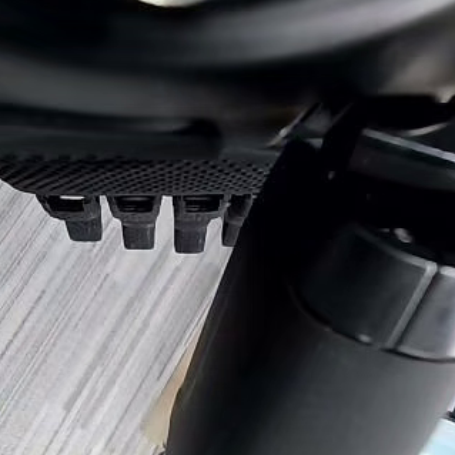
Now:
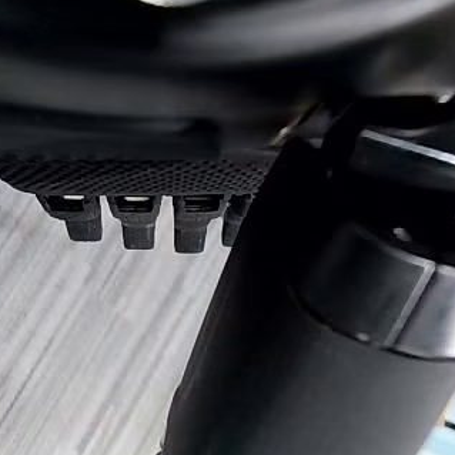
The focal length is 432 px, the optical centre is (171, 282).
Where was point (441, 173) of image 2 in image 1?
on the gripper
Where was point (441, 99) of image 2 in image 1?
on the gripper
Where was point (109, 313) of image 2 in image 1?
[98, 269]
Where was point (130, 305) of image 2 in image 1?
[119, 265]
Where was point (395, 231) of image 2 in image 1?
on the gripper
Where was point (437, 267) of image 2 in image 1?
on the gripper
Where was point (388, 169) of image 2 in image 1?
on the gripper
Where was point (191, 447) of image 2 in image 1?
on the gripper
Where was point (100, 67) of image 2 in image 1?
on the gripper
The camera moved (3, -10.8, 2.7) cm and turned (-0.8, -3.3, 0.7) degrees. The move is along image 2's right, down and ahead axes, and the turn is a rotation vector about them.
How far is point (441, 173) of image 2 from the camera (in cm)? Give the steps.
Same point in image 1: it moves with the camera, so can't triangulate
Estimated depth ≈ 5.7 cm
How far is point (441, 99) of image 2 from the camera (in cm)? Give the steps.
Same point in image 1: it moves with the camera, so can't triangulate
Estimated depth ≈ 5.2 cm
